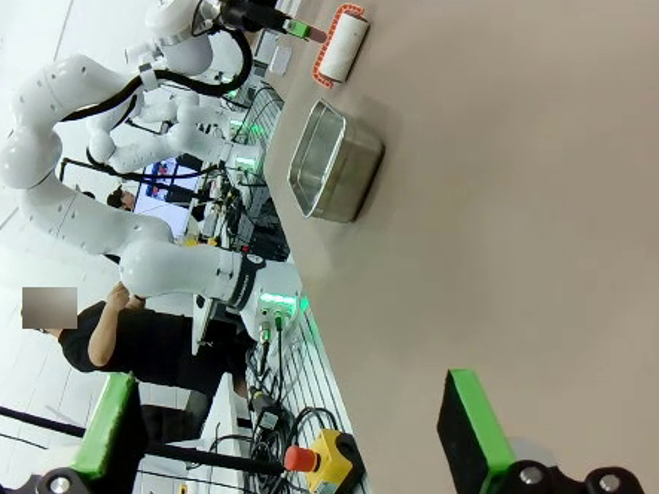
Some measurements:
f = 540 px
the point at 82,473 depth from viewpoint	9.6 centimeters
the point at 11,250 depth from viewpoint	443.4 centimeters
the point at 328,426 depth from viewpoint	88.0 centimeters
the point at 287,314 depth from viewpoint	115.1 centimeters
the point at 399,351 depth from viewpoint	45.9 centimeters
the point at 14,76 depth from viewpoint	399.3 centimeters
